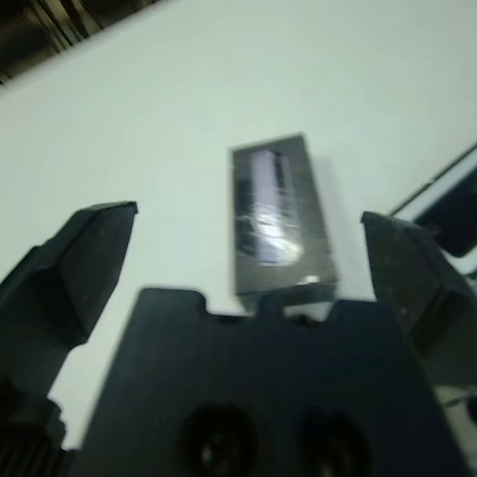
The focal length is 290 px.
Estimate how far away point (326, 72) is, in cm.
28.0
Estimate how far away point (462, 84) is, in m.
0.236
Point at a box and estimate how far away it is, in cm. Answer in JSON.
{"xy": [281, 243], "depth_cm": 15.2}
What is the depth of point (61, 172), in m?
0.287
